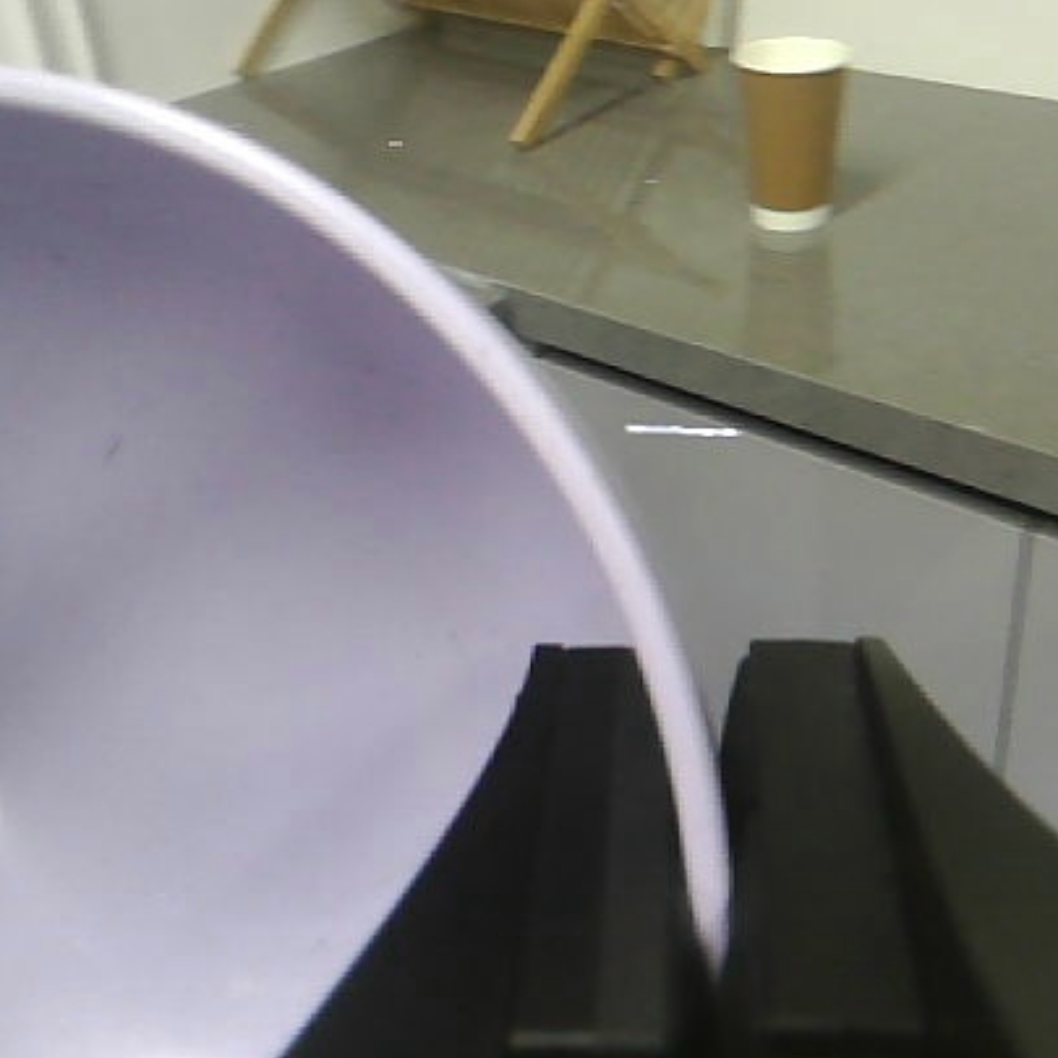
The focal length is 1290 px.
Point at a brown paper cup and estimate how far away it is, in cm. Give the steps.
Location: (792, 74)
Edges: (790, 37), (790, 231)
Apparent size = 231 - 37 = 194 px
Physical size ≈ 15.4 cm
Depth = focal length * physical size / apparent size = 1290 * 15.4 / 194 = 102.4 cm
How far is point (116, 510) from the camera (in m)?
0.15
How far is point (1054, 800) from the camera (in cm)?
84.9
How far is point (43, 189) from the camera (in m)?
0.12
